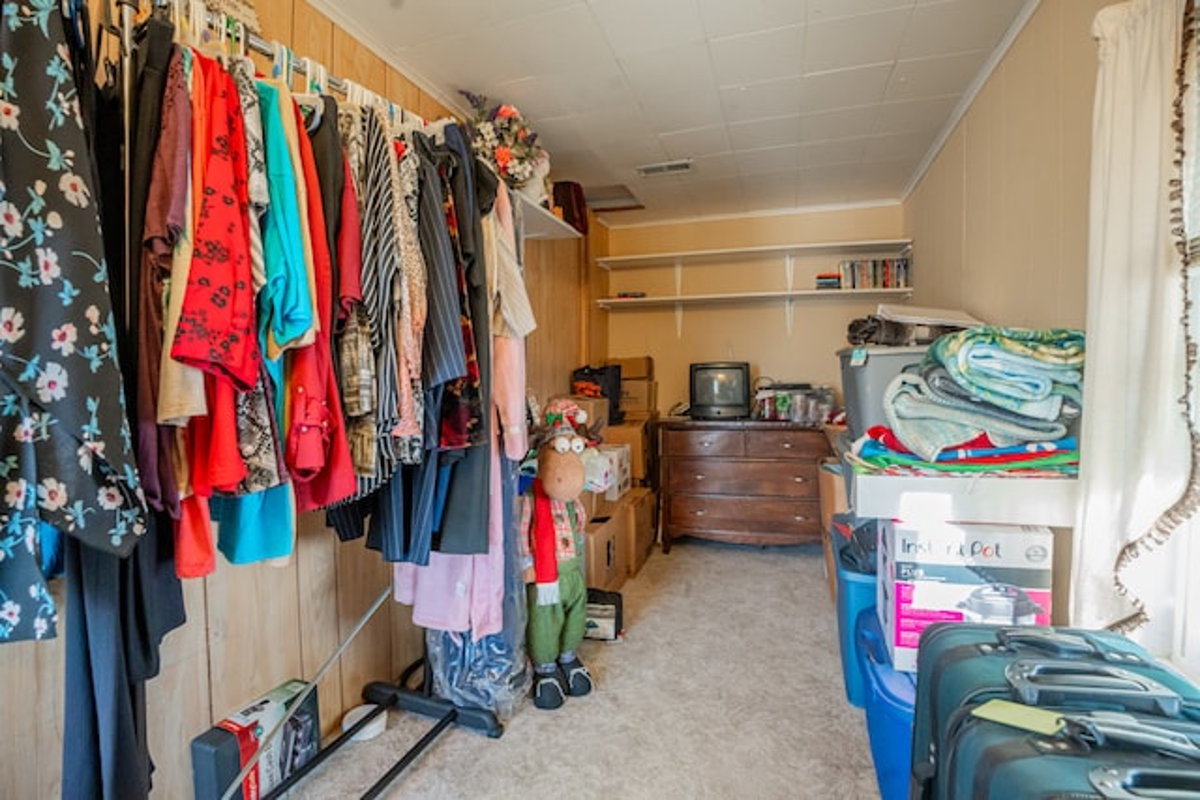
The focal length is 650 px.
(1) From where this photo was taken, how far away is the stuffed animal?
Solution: 2.0 m
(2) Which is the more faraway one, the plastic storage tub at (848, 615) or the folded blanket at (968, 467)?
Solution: the plastic storage tub
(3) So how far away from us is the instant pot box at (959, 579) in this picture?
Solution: 1.3 m
